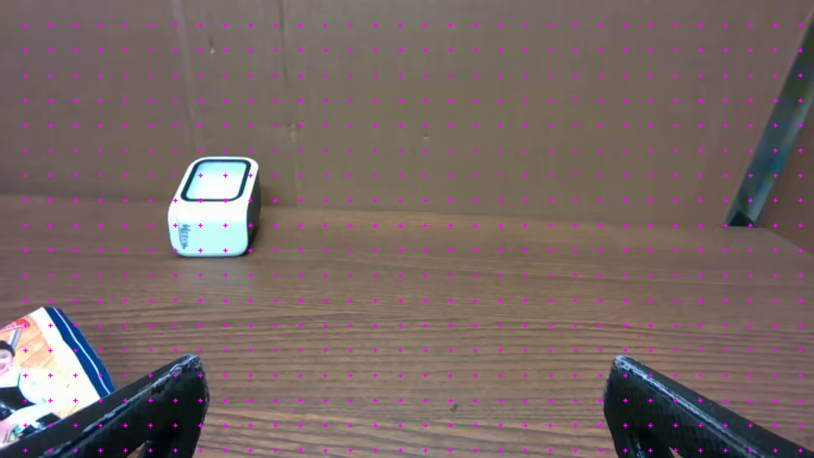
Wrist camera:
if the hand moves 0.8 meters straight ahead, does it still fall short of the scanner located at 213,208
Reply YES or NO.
NO
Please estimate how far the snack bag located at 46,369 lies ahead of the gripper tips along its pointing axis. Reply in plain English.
The gripper's remaining advance to be level with the snack bag located at 46,369 is 0.138 meters.
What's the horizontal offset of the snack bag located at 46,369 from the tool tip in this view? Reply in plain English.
The lateral offset of the snack bag located at 46,369 from the gripper fingertips is 0.243 meters to the left.
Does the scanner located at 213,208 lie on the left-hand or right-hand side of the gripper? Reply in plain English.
Relative to the gripper, the scanner located at 213,208 is on the left.
